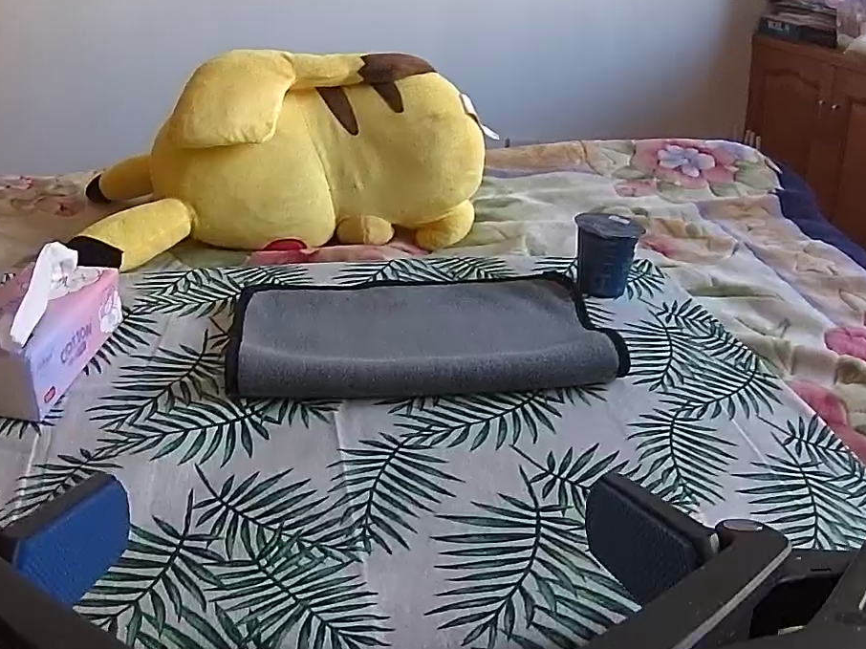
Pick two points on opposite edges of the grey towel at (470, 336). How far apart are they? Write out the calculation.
Actual span ≈ 28.0 cm
Endpoints: (230, 346), (608, 331)
Apparent span = √((608 - 230)² + (346 - 331)²) = 378 px
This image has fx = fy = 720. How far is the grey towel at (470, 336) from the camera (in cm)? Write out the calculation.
Depth = focal length · actual span / apparent span = 720 · 28.0 / 378 = 53.3 cm
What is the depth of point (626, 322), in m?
0.594
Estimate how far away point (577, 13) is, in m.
1.671
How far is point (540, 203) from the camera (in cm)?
93.6
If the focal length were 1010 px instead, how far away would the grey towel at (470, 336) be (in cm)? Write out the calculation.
Depth = focal length · actual span / apparent span = 1010 · 28.0 / 378 = 74.8 cm
